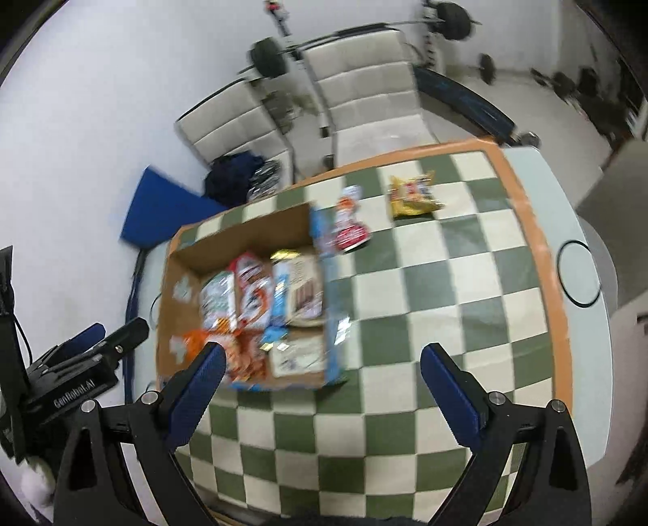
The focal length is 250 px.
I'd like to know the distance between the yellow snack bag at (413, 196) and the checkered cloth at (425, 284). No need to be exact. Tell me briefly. About 145 mm, straight-line.
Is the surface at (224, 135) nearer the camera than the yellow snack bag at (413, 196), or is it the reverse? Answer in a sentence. I'd say the yellow snack bag at (413, 196).
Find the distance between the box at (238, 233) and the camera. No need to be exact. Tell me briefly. Maybe 404 mm.
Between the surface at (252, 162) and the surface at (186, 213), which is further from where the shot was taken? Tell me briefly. Probably the surface at (252, 162).
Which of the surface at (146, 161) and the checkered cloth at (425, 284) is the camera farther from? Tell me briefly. The surface at (146, 161).
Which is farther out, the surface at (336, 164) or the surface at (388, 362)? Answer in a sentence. The surface at (336, 164), it's more distant.
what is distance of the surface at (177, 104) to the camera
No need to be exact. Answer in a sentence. I'd estimate 829 mm.
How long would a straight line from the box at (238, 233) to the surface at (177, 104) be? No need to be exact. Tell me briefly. Roughly 1007 mm in a straight line.
